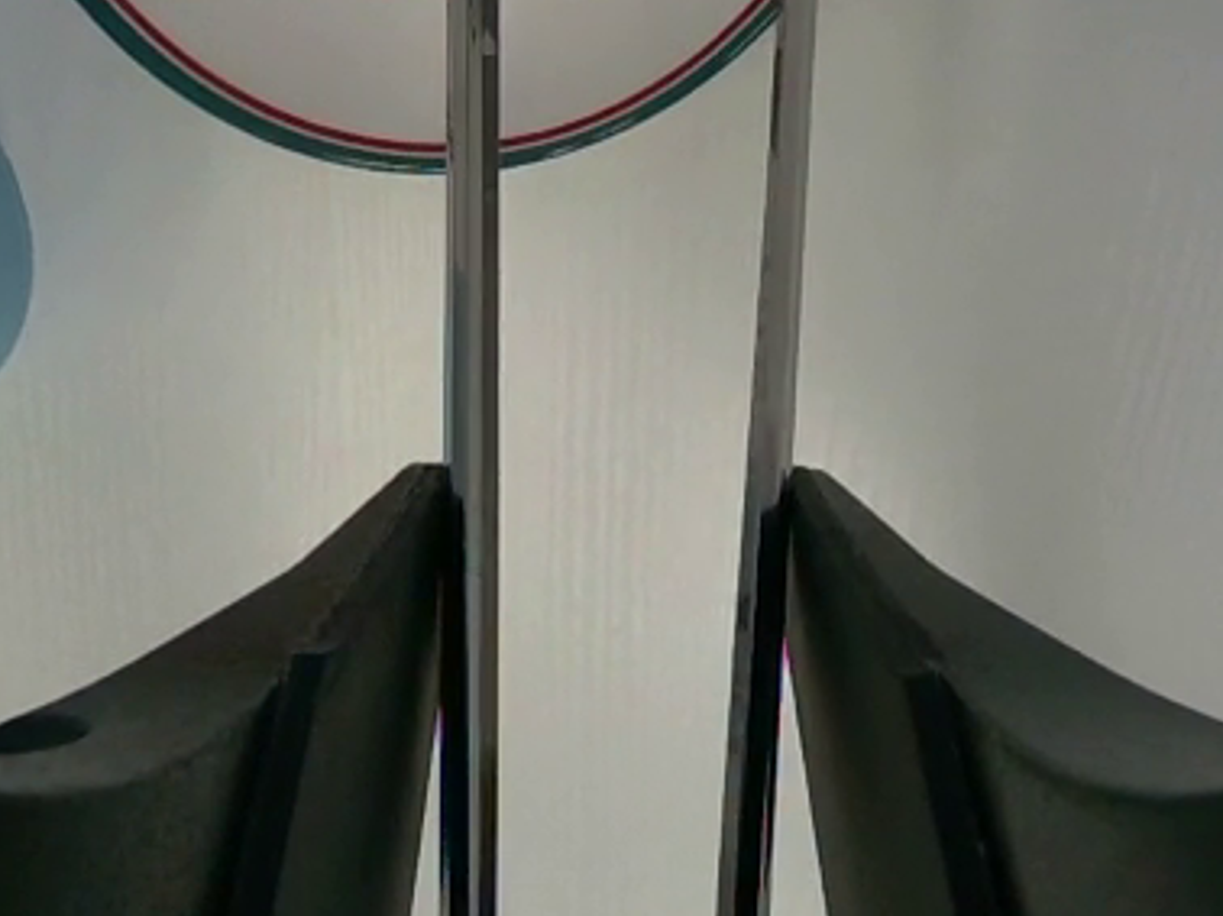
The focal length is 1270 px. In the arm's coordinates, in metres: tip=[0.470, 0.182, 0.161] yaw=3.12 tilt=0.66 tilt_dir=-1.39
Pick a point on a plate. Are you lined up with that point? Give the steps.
Plate: at (286, 21)
Where the gripper would land if it went straight down: (717, 267)
Gap right in the image ~ -0.095 m
Gap up in the image ~ 0.056 m
Image right, in the arm's axes = (cos(yaw), sin(yaw)) = (cos(3.12), sin(3.12)) = (-1.000, 0.022)
Image up, in the arm's axes = (-sin(yaw), cos(yaw)) = (-0.022, -1.000)
Move = gap right * image right + gap up * image up = -0.095 * (-1.000, 0.022) + 0.056 * (-0.022, -1.000) = (0.094, -0.058) m
New position = tip + move = (0.470, 0.182) + (0.094, -0.058) = (0.564, 0.124) m
Distance to move = sqrt(0.094**2 + (-0.058)**2) = 0.110 m
Lined up (within 0.02 m)? 0.110 >= 0.02, so no
